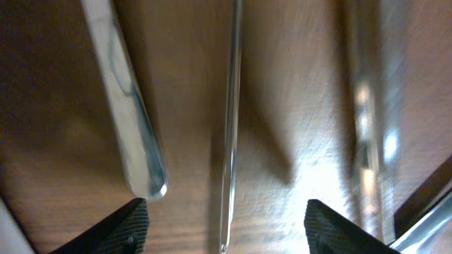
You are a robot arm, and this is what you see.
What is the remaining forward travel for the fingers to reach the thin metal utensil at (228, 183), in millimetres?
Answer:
Roughly 18 millimetres.
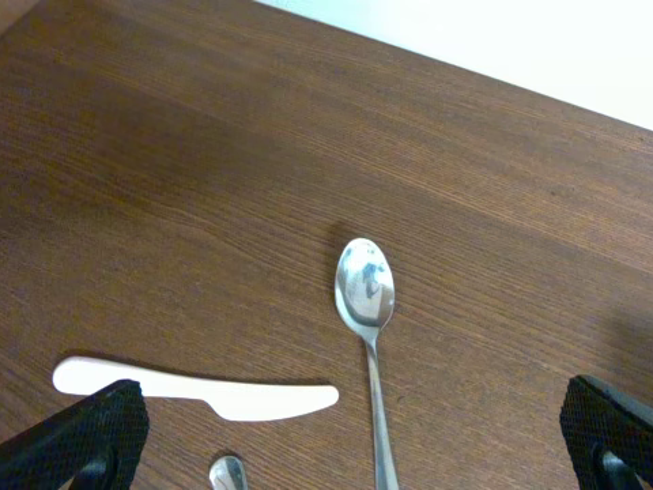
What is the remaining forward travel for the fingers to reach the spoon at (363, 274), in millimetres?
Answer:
Roughly 187 millimetres.
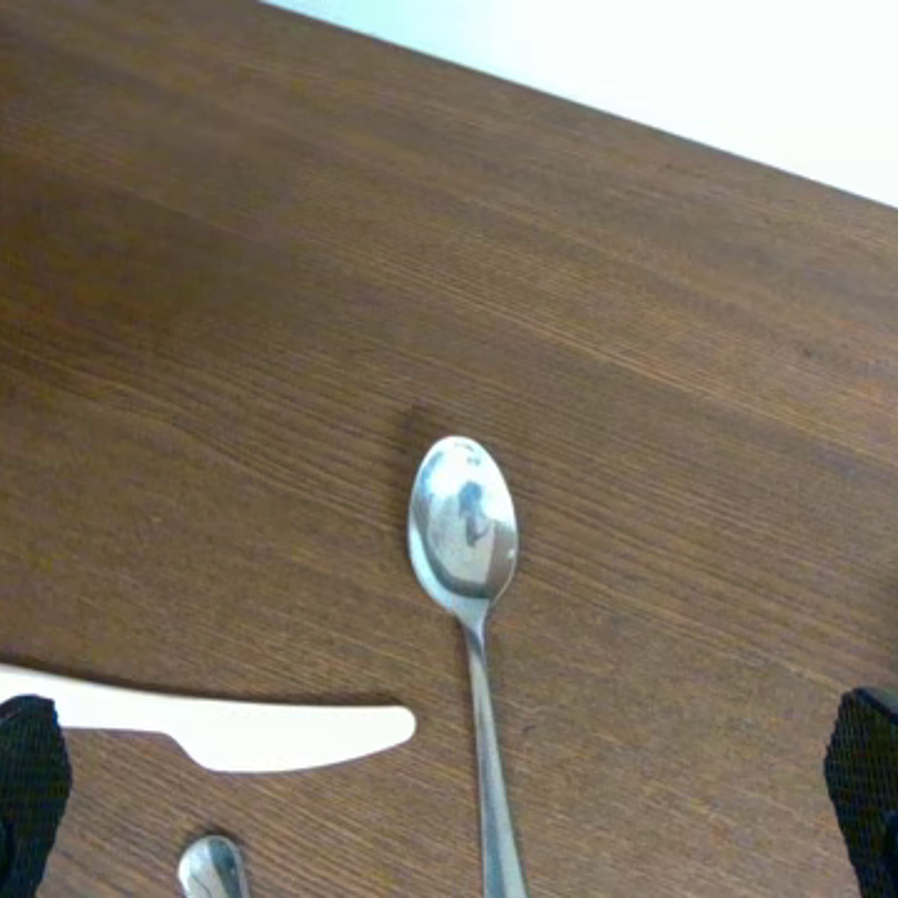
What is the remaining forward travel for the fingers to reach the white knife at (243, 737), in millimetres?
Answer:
Roughly 134 millimetres.
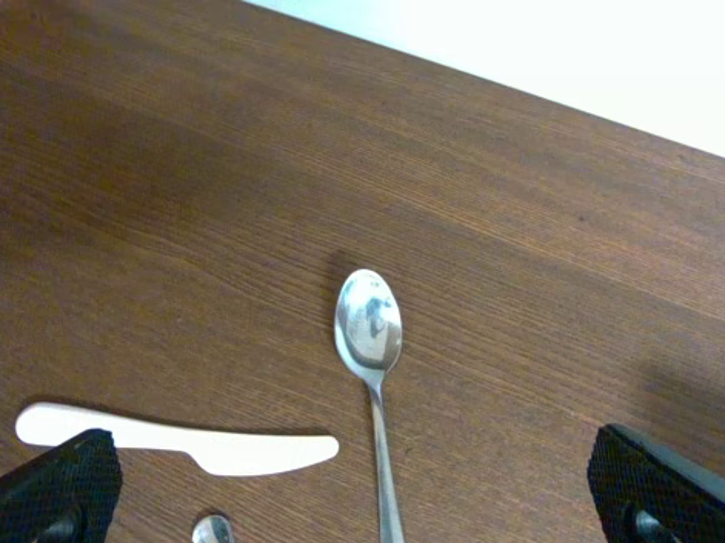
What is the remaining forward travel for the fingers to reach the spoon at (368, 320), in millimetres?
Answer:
Roughly 184 millimetres.
